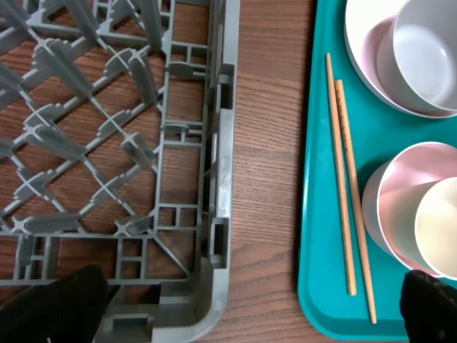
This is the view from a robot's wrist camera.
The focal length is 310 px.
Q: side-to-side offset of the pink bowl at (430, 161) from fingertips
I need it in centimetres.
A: 16.8cm right
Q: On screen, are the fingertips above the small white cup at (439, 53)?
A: no
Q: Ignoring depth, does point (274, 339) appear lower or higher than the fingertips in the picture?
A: lower
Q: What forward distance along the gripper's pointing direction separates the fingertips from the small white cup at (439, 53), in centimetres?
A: about 29.7cm
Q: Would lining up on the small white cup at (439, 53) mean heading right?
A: yes
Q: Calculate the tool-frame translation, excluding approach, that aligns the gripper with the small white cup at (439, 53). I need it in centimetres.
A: 20.6cm right, then 4.1cm up
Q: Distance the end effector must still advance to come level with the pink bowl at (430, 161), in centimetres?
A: about 19.9cm
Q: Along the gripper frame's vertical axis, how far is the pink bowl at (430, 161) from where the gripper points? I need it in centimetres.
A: 4.8cm down
